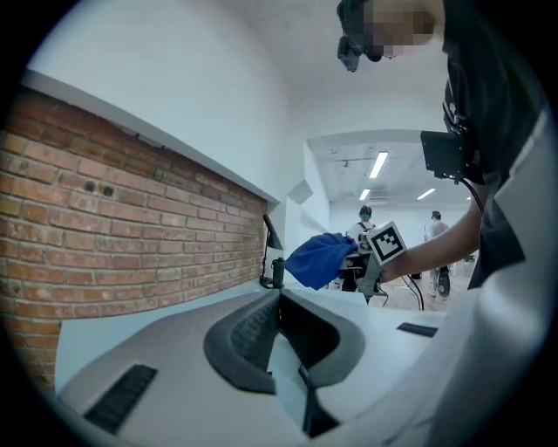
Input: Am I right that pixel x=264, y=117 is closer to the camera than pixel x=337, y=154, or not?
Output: Yep.
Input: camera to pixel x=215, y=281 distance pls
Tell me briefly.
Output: That's 68.4 cm.
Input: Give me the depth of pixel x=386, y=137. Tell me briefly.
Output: 106.2 cm from the camera.
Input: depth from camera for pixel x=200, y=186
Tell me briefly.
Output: Around 60.5 cm.
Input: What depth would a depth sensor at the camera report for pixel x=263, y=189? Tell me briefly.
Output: 91.5 cm.
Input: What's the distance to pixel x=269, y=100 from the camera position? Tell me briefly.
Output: Approximately 98.2 cm.
